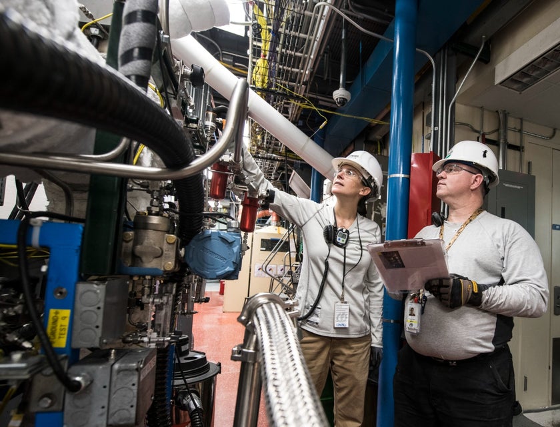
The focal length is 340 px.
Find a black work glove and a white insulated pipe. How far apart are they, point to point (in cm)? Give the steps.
Black work glove: pixel (456, 291), depth ~ 112.1 cm
White insulated pipe: pixel (254, 105), depth ~ 219.2 cm
Difference across the image ~ 122.4 cm
Depth difference = 219.2 - 112.1 = 107.1 cm
Distance = sqrt(difference across the image**2 + depth difference**2) = sqrt(122.4**2 + 107.1**2) = 162.6 cm
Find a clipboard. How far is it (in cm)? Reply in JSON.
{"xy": [409, 262], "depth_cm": 117.0}
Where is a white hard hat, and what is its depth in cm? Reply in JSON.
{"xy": [474, 159], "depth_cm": 135.0}
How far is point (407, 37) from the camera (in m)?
1.68
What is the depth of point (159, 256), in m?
0.87
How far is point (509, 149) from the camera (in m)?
2.29
